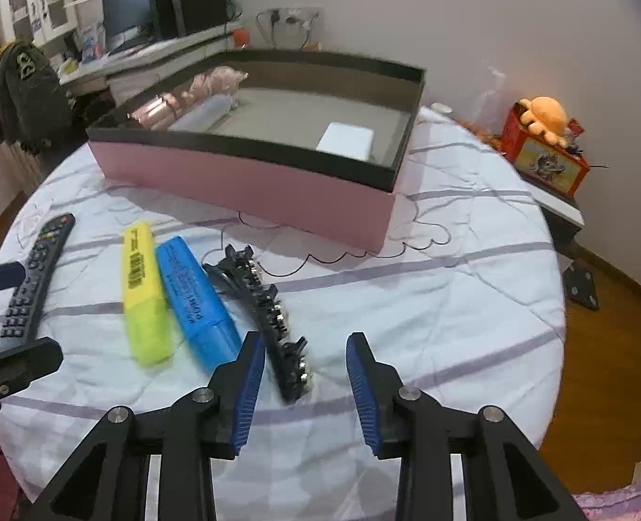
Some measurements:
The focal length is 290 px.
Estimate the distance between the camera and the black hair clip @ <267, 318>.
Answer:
Approximately 13.4 centimetres.
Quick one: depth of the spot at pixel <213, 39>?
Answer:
Its depth is about 83.2 centimetres.
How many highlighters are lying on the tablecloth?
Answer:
Two
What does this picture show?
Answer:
A robot gripper reaches over a cloth-covered round table holding an open pink and black box, two highlighters, a remote control and a black clip-like item with shiny round decorations.
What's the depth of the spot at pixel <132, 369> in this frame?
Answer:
Close to 12.3 centimetres.
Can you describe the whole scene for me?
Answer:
A round table is covered with a white cloth with greyish-purple stripes, and on it are an open box, a remote control, two highlighters, a dark clip-like item and a thin dark cord. Black gripper fingers with blue pads come in from the bottom of the view. Behind the table are a desk with electronics, a dark backpack, a red box with an orange toy on top, and a wooden floor.
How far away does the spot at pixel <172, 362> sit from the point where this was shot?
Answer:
About 12.8 centimetres from the camera.
